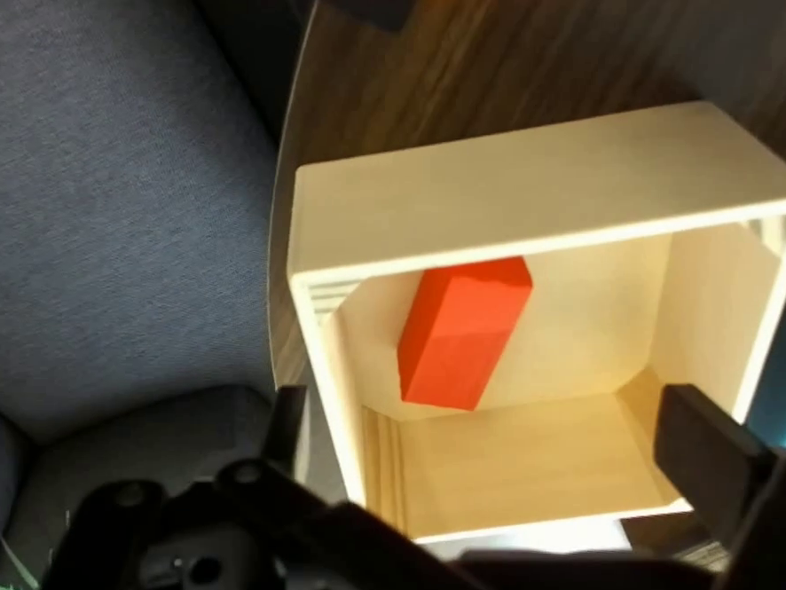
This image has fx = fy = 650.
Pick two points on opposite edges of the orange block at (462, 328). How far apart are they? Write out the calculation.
Real size ≈ 3.7 cm
Opposite edges: (410, 310), (505, 344)
Apparent size = √((505 − 410)² + (344 − 310)²) = 101 px
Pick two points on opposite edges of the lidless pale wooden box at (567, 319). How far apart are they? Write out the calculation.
Real size ≈ 14.0 cm
Opposite edges: (536, 128), (599, 515)
Apparent size = √((599 − 536)² + (515 − 128)²) = 392 px
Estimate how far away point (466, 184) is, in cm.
18.5
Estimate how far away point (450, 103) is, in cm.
20.0
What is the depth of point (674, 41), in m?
0.19
